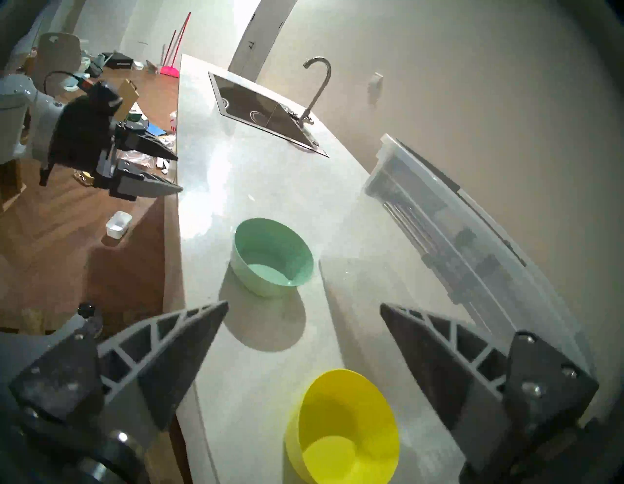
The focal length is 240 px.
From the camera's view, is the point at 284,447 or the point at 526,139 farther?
the point at 526,139

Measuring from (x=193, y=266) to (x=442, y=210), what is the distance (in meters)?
0.29

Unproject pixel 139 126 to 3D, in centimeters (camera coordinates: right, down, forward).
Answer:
(-25.4, -16.9, 31.8)

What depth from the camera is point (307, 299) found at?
0.35m

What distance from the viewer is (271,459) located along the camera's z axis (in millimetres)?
182

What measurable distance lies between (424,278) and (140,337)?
10.63 inches

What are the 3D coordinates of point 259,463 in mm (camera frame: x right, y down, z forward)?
(-43, 196, 175)

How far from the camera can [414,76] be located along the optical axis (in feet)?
3.96

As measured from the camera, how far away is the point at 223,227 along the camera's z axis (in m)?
0.36

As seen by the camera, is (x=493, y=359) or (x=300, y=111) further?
(x=300, y=111)

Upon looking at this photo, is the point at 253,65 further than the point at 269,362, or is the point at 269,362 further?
the point at 253,65

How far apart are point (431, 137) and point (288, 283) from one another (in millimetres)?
1181

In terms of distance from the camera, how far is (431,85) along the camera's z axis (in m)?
1.13

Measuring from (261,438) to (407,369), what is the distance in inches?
7.11

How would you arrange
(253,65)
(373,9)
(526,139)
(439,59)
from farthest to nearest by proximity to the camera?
(253,65), (373,9), (439,59), (526,139)

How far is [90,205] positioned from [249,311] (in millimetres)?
1458

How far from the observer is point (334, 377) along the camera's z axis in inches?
9.28

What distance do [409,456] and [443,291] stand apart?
0.22 m

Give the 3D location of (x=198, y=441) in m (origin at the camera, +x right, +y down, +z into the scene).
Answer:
(-0.097, 0.179, 0.176)

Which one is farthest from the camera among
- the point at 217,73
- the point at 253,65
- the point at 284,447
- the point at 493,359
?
the point at 253,65

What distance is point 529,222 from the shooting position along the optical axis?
2.635 ft

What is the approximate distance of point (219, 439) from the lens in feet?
0.57

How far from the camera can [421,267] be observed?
0.27m
